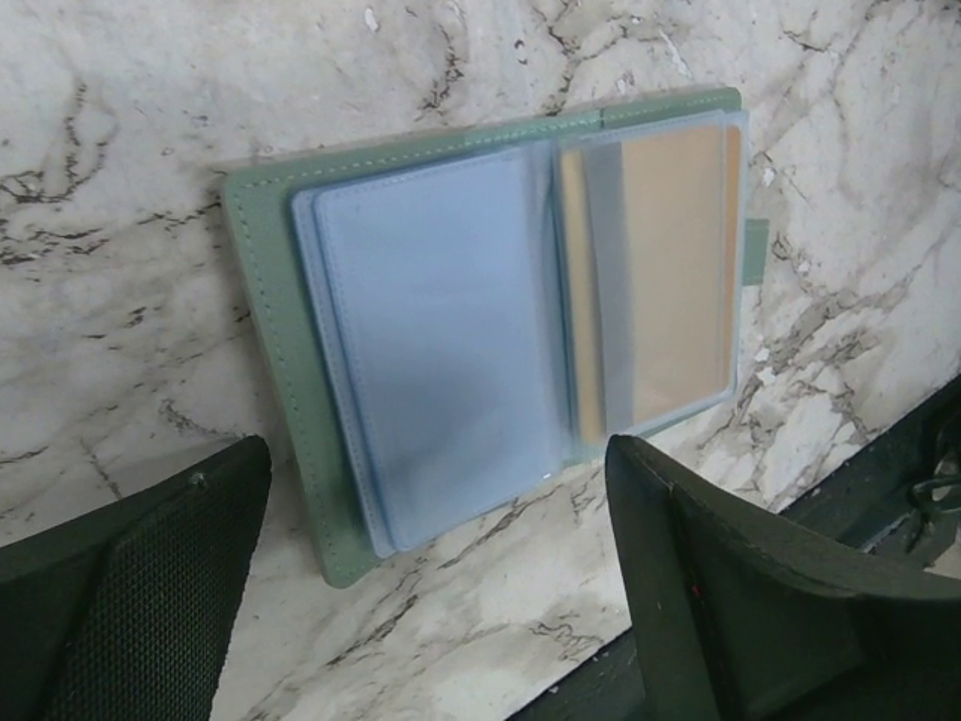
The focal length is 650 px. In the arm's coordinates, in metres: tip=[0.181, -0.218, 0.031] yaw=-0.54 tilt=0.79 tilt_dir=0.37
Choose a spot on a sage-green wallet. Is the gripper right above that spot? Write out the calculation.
Sage-green wallet: at (262, 187)
Spot straight below the gripper: (408, 430)
Offset right in the picture: about -0.031 m
Offset up in the picture: about 0.057 m
Picture right, in the arm's axes = (cos(yaw), sin(yaw)) = (cos(-0.54), sin(-0.54)) = (0.858, -0.514)
Picture up, in the arm's axes = (-sin(yaw), cos(yaw)) = (0.514, 0.858)
Move = offset right * picture right + offset up * picture up = -0.031 * (0.858, -0.514) + 0.057 * (0.514, 0.858) = (0.003, 0.065) m
New position = tip + move = (0.181, -0.218) + (0.003, 0.065) = (0.184, -0.153) m
Length of the move = sqrt(0.003^2 + 0.065^2) = 0.065 m
Lined up (within 0.02 m)? 0.065 >= 0.02, so no
